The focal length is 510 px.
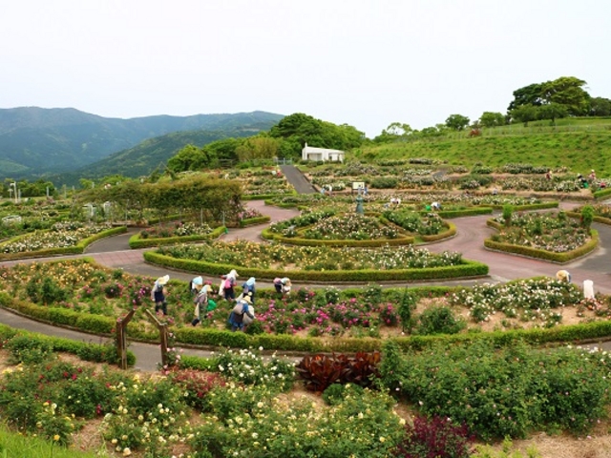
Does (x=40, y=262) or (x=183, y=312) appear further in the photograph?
(x=40, y=262)

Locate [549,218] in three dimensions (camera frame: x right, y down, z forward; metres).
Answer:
(13.80, -0.62, 28.67)

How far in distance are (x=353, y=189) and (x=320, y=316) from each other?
3272 cm

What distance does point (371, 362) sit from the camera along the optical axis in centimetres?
1033

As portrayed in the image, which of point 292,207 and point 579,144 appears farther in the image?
point 579,144

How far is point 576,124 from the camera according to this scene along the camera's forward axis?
71.0 meters

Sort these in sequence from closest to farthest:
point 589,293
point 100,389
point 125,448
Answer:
point 125,448
point 100,389
point 589,293

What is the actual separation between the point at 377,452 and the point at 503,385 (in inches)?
114

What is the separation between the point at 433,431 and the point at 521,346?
362 cm

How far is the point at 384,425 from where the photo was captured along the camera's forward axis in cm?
771

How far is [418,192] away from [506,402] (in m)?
38.8

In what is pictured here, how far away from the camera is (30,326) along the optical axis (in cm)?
1510

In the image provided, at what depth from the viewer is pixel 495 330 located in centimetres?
1331

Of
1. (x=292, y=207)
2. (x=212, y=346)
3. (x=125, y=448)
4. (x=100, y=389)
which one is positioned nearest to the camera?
(x=125, y=448)

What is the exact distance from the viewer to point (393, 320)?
46.8ft

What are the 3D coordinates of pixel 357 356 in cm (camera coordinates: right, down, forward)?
(110, 268, 1067)

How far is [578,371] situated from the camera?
29.9 feet

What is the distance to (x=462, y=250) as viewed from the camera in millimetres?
25000

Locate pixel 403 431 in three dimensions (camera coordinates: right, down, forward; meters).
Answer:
(1.47, 3.06, 7.64)

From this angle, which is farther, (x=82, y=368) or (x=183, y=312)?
(x=183, y=312)

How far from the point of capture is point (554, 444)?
8180 millimetres

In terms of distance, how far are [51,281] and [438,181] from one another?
38.8 metres

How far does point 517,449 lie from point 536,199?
33.9 metres
